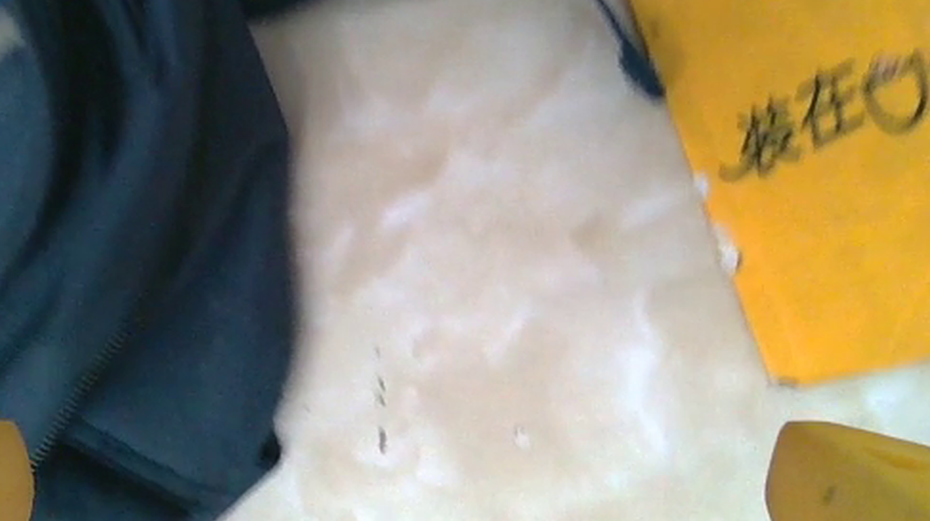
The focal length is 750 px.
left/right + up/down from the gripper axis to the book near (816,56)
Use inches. 3.9 in right / 0.8 in up.
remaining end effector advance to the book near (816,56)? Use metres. About 0.103 m.
